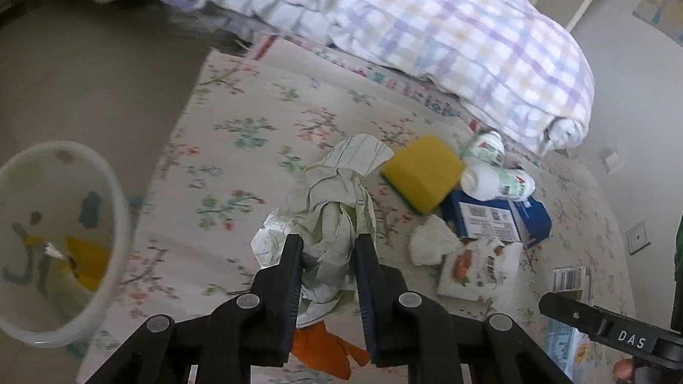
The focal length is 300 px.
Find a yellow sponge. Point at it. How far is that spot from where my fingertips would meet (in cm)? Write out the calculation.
Where the fingertips would meet: at (330, 246), depth ~ 13.1 cm
Yellow sponge: at (424, 171), depth ~ 26.5 cm
Ahead = object depth - fingertip depth = 26.5 - 13.1 = 13.4 cm
Right of the fingertips ~ 8.6 cm
Down from the fingertips ~ -3.1 cm
Distance = sqrt(ahead**2 + right**2 + down**2) = sqrt(13.4**2 + 8.6**2 + (-3.1)**2) = 16.2 cm
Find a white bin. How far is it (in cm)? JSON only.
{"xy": [72, 176], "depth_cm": 20.0}
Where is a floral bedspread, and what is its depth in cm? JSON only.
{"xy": [256, 121], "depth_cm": 27.7}
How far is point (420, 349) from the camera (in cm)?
5.6
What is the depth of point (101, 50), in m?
0.668
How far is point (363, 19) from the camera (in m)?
0.357
